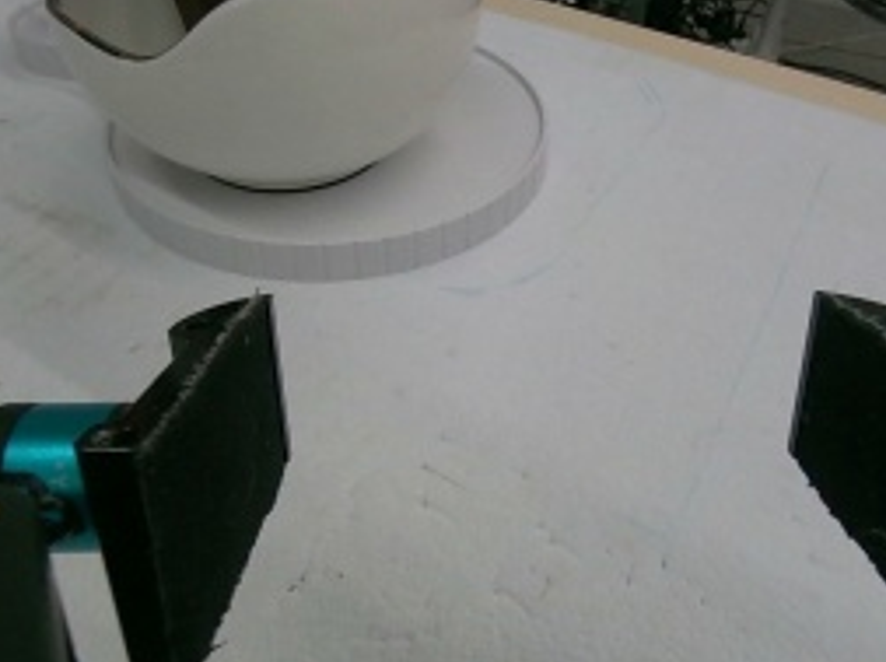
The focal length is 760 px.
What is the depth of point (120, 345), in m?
0.225
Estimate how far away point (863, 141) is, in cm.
32.4
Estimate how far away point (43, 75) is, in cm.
33.1
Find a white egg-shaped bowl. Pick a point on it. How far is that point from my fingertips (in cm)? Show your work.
Where the fingertips would meet: pixel (538, 428), depth ≈ 11.2 cm
White egg-shaped bowl: pixel (292, 92), depth ≈ 20.5 cm
Forward = object depth - fingertip depth = 20.5 - 11.2 = 9.3 cm
Right of the fingertips ≈ -5.9 cm
Down from the fingertips ≈ -8.5 cm
Straight-line distance = √(forward² + right² + down²) = √(9.3² + (-5.9)² + (-8.5)²) = 13.9 cm
